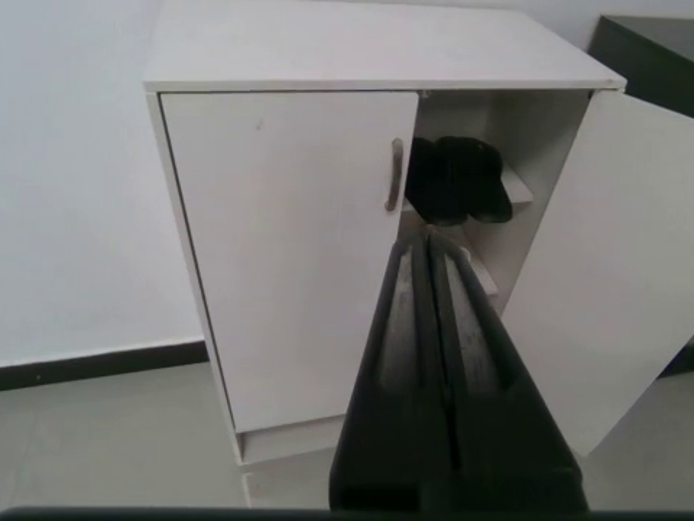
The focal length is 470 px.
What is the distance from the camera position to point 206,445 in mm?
932

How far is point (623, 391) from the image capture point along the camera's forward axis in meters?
0.662

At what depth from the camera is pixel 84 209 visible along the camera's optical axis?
762 mm

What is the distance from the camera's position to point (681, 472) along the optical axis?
929mm

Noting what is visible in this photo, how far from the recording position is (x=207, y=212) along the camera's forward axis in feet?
1.581

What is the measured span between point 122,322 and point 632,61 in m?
0.983

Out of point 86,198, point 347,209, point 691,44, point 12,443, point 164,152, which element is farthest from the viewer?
point 12,443

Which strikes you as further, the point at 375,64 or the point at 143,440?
the point at 143,440

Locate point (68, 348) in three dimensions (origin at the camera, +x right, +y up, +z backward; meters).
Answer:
(-0.540, -0.171, -0.960)

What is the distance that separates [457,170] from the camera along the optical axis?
26.62 inches

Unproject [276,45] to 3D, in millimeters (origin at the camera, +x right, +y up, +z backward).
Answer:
(-68, 212, -472)

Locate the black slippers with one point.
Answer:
(460, 177)

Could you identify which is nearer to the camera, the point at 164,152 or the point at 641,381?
the point at 164,152

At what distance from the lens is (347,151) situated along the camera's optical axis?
469mm

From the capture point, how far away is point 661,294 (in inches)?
21.98

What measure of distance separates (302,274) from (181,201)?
165mm

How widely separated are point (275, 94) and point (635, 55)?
55.6 centimetres

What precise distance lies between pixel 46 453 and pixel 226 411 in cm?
43.7
